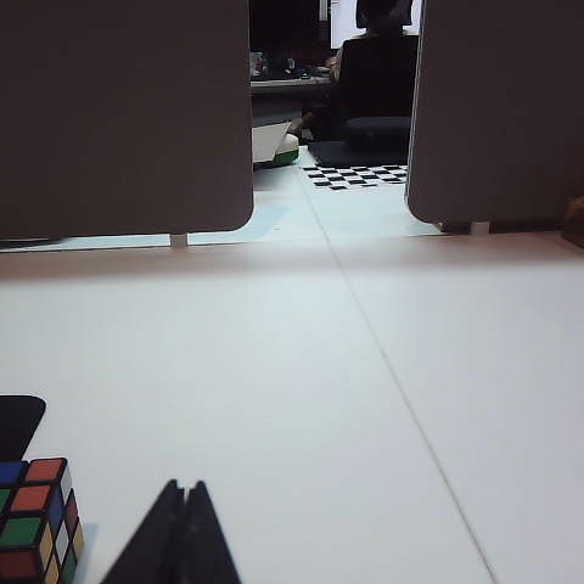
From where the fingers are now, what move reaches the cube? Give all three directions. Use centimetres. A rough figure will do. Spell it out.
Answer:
ten centimetres left; thirteen centimetres down; nine centimetres forward
